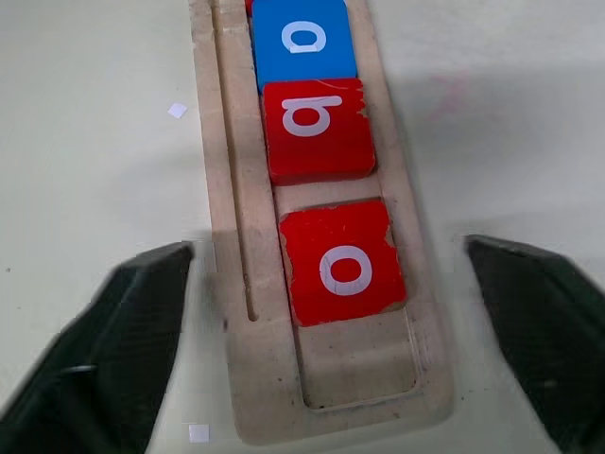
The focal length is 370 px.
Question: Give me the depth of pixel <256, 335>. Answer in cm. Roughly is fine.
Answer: 10cm

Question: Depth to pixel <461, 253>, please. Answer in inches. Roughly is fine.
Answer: 4in

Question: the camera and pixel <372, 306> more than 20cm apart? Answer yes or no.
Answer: no

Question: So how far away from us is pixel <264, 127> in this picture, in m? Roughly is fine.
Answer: 0.11m

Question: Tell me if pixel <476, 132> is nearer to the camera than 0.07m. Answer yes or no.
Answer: no

